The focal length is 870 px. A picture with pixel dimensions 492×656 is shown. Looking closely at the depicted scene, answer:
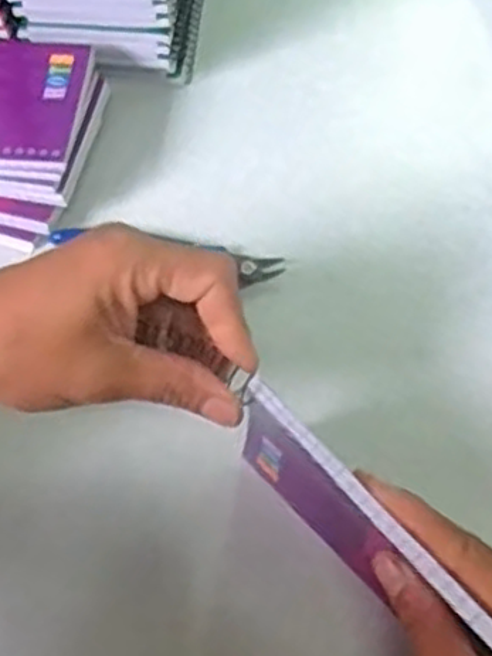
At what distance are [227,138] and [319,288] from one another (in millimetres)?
111

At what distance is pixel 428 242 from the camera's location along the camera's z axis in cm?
45.0

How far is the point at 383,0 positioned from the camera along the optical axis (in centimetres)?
52.4

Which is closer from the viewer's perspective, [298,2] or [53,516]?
[53,516]

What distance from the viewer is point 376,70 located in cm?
50.2

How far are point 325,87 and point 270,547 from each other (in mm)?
262

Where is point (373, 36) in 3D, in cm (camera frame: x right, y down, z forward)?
(7.8, -17.8, 51.3)

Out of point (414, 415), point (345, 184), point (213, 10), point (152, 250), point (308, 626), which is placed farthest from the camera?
point (213, 10)

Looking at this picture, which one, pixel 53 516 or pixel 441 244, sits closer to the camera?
pixel 53 516

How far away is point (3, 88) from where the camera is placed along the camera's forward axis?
49.0cm

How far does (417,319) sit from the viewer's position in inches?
17.00

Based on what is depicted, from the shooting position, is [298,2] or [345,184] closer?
[345,184]

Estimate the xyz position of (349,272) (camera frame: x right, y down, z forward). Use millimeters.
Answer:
(53, -29, 444)

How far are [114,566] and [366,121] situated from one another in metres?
0.27

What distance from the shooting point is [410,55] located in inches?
19.96

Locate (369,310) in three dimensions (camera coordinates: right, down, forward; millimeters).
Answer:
(61, -9, 435)

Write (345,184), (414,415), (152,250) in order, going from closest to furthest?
(152,250), (414,415), (345,184)

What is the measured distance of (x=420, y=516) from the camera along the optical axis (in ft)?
1.04

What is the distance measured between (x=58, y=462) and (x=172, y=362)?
0.11m

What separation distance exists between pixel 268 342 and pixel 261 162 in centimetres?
11.4

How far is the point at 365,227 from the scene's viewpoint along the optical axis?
0.46 meters

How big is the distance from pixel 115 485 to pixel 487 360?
0.602ft

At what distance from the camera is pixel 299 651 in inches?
14.73
